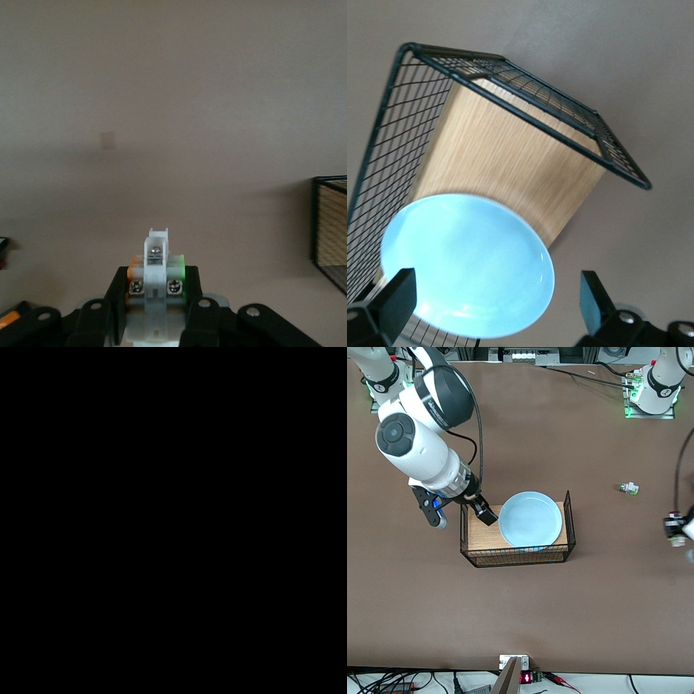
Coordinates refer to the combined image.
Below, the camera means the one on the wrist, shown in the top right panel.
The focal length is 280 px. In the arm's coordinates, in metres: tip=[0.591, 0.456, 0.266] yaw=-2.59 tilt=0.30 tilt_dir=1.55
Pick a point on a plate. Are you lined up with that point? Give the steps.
Plate: pixel (467, 264)
Where the gripper would land: (526, 193)
Error right in the picture ≈ -0.063 m
Error up in the picture ≈ -0.085 m
Picture right, in the arm's axes = (cos(yaw), sin(yaw)) = (cos(-2.59), sin(-2.59)) = (-0.852, -0.524)
Picture up, in the arm's axes = (-sin(yaw), cos(yaw)) = (0.524, -0.852)
Move = error right × picture right + error up × picture up = -0.063 × (-0.852, -0.524) + (-0.085) × (0.524, -0.852) = (0.009, 0.105) m
New position = tip + move = (0.591, 0.456) + (0.009, 0.105) = (0.600, 0.561) m
Length of the move = √(0.009² + 0.105²) = 0.105 m
Lined up (within 0.02 m)? 0.105 ≥ 0.02, so no
